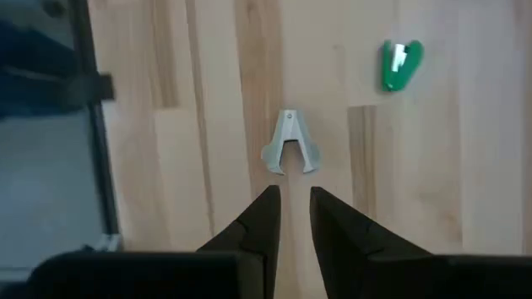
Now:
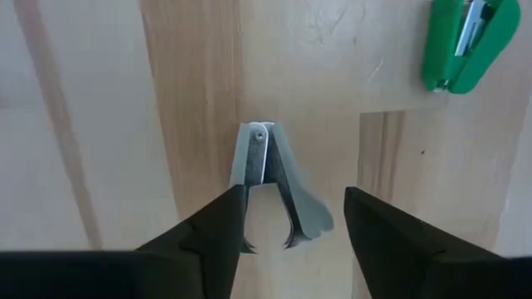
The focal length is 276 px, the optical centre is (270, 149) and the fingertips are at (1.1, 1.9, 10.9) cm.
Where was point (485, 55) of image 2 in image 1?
[406, 70]
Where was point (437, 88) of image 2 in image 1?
[386, 89]
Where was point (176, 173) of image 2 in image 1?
[249, 137]
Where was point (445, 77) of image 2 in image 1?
[386, 81]
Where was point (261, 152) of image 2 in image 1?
[289, 123]
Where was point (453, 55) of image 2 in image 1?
[390, 70]
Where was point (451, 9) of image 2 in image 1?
[386, 49]
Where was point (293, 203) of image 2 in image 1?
[303, 150]
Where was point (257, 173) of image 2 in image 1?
[287, 134]
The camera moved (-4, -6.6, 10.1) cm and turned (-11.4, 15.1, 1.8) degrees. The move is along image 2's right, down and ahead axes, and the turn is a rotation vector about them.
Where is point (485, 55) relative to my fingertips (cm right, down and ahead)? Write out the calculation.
Same point in image 1: (406, 70)
Lens distortion: small
With the camera's turn undone = (406, 70) rotated by (11.4, -15.1, -1.8) degrees = (328, 13)
Parallax in x = 328 - 485 = -157 px
Pixels from centre = 328 - 270 = 58 px
Depth = (focal length * move right - pixels from centre * move ahead) / parallax = (276 * (-4) - 58 * 10.1) / (-157) = (-1104 - 585.8) / (-157) = -1689.8 / (-157) = 10.8 cm
Right of the camera = (x - centre x) * depth / focal length = (485 - 270) * 10.8 / 276 = 8.4 cm
Down from the camera = (y - centre y) * depth / focal length = (55 - 149) * 10.8 / 276 = -3.7 cm
From the fingertips = (right, down, depth) - fingertips = (8.4, -3.7, 10.8) - (1.1, 1.9, 10.9) = (7.3, -5.6, -0.1) cm
Is that point where the fingertips would close? no
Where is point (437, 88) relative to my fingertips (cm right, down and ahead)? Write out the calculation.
Same point in image 1: (386, 89)
Lens distortion: small
With the camera's turn undone = (386, 89) rotated by (11.4, -15.1, -1.8) degrees = (309, 32)
Parallax in x = 309 - 437 = -128 px
Pixels from centre = 309 - 270 = 39 px
Depth = (focal length * move right - pixels from centre * move ahead) / parallax = (276 * (-4) - 39 * 10.1) / (-128) = (-1104 - 393.9) / (-128) = -1497.9 / (-128) = 11.7 cm
Right of the camera = (x - centre x) * depth / focal length = (437 - 270) * 11.7 / 276 = 7.1 cm
Down from the camera = (y - centre y) * depth / focal length = (88 - 149) * 11.7 / 276 = -2.6 cm
From the fingertips = (right, down, depth) - fingertips = (7.1, -2.6, 11.7) - (1.1, 1.9, 10.9) = (6.0, -4.5, 0.8) cm
Is that point where the fingertips would close? no
